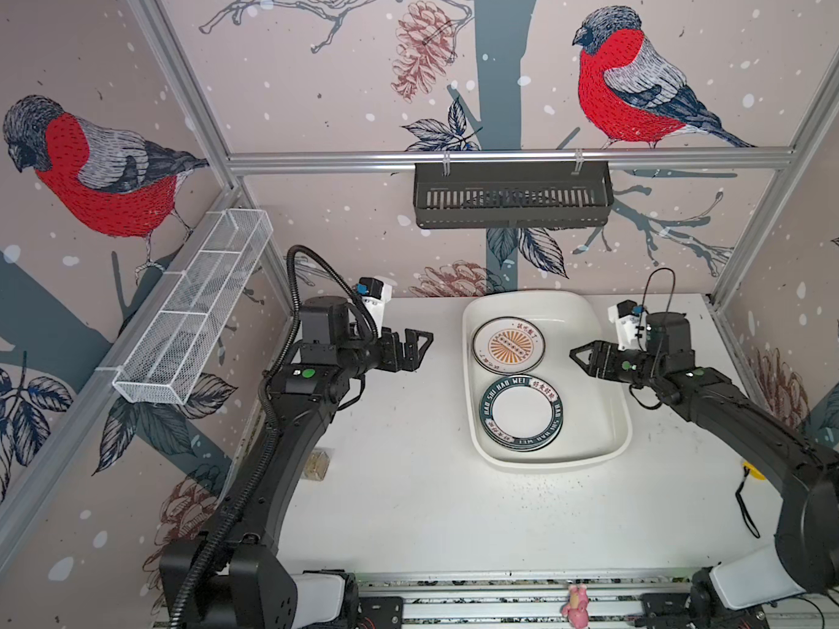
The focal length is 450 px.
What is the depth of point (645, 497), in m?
0.883
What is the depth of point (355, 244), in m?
1.135
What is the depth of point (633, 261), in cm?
119.7
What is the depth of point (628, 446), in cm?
85.8
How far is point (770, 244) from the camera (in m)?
1.075
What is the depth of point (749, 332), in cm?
113.3
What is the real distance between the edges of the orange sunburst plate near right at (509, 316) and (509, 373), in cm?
15.9
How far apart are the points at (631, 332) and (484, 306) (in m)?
0.413
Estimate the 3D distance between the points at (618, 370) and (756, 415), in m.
0.247
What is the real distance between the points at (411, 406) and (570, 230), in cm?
58.2
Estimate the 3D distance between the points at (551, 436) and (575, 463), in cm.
10.5
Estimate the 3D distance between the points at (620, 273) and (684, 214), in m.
0.217
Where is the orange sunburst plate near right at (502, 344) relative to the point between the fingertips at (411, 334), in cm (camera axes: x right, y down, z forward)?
17.7, 2.3, 31.5
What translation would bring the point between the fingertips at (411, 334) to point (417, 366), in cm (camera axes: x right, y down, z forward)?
2.2, 5.3, -7.4
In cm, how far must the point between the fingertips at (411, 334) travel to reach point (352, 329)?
11.0
